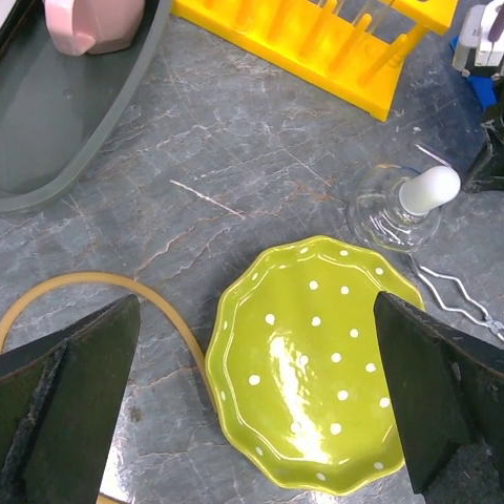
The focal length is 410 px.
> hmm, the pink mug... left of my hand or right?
left
